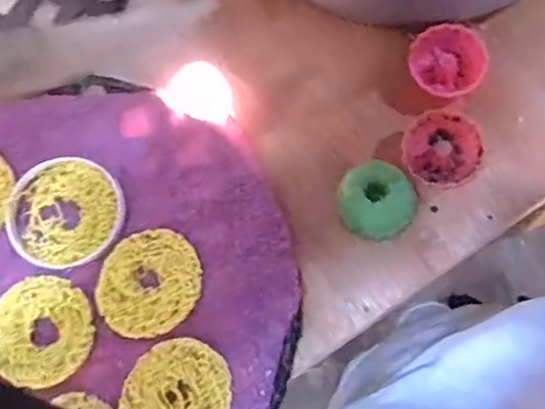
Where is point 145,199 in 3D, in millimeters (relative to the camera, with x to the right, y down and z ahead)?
(-100, -5, 513)

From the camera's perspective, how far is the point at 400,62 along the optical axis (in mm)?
522

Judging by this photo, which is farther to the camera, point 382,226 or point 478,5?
point 478,5

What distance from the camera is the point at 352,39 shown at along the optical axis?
53.3cm

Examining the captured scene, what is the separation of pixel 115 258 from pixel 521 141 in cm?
33.1

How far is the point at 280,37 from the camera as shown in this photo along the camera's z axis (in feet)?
1.773

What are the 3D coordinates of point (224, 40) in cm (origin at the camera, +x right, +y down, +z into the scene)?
(-4.1, -14.4, 54.0)

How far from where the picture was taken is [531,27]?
0.507 m

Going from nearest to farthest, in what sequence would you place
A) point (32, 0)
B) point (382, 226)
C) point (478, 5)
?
point (382, 226) < point (478, 5) < point (32, 0)

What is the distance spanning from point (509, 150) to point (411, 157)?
3.06 inches

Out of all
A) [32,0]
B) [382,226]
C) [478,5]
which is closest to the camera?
[382,226]

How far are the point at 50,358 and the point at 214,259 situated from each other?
140 mm

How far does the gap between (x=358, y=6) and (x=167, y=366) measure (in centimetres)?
33.2

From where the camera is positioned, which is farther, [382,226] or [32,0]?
[32,0]

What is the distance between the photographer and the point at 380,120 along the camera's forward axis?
51.6 centimetres

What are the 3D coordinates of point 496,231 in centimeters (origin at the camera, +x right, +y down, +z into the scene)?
(17.4, 2.0, 47.0)

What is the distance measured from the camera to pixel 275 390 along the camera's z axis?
466 millimetres

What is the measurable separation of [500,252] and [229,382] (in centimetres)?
107.3

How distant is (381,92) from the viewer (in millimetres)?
521

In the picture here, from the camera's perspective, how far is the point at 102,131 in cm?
52.7

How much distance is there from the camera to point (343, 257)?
0.487m

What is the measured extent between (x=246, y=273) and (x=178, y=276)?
0.052 meters
